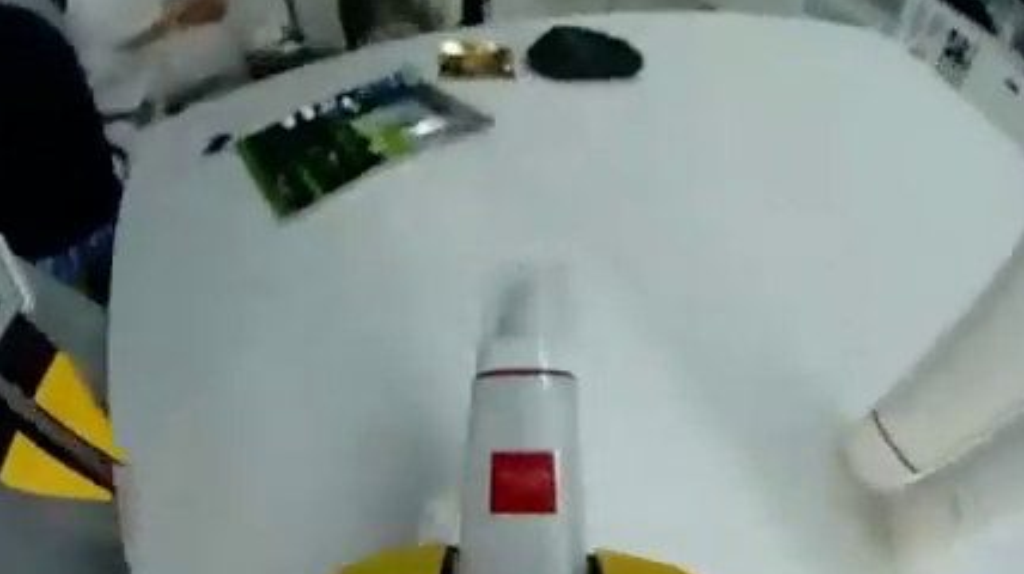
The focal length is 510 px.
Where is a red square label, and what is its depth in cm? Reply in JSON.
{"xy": [517, 498], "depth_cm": 10.7}
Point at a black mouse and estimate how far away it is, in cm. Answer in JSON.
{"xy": [584, 53], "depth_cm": 38.3}
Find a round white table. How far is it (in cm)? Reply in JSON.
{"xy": [735, 271], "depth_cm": 28.2}
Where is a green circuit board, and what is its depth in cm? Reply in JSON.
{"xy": [357, 137], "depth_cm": 32.3}
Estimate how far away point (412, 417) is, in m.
0.217
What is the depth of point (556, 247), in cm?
27.9
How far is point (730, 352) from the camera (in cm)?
24.9
